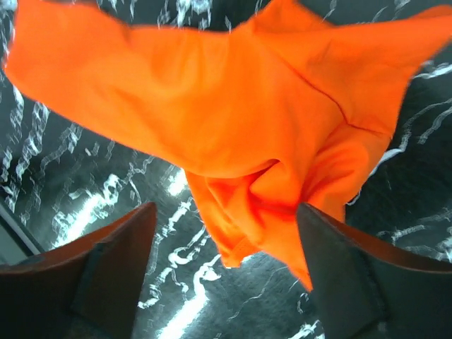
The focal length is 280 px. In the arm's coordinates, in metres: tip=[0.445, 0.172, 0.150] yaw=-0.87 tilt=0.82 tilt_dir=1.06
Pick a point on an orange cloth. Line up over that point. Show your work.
Orange cloth: pixel (275, 112)
Going straight down, the gripper lands at: (261, 186)
Gap right in the image ≈ 0.011 m
Gap up in the image ≈ 0.057 m
Image right, in the arm's axes = (cos(yaw), sin(yaw)) = (cos(-0.87), sin(-0.87)) = (0.645, -0.764)
Image up, in the arm's axes = (-sin(yaw), cos(yaw)) = (0.764, 0.645)
Move = gap right × image right + gap up × image up = 0.011 × (0.645, -0.764) + 0.057 × (0.764, 0.645) = (0.051, 0.028) m
Goal = tip + move = (0.445, 0.172) + (0.051, 0.028) = (0.496, 0.200) m
Distance to move = √(0.051² + 0.028²) = 0.058 m
Lined up before the move (within 0.02 m)? 0.058 ≥ 0.02, so no
